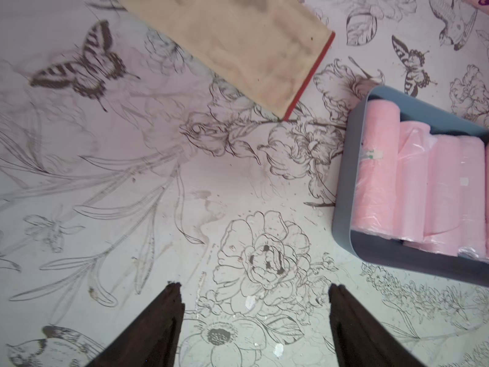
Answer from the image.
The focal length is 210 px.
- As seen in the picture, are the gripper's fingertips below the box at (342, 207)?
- yes
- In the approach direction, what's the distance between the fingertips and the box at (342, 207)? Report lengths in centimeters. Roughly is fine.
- 13 cm
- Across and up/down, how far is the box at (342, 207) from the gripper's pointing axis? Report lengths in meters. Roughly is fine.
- right: 0.09 m; down: 0.04 m
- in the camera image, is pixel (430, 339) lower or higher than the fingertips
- lower
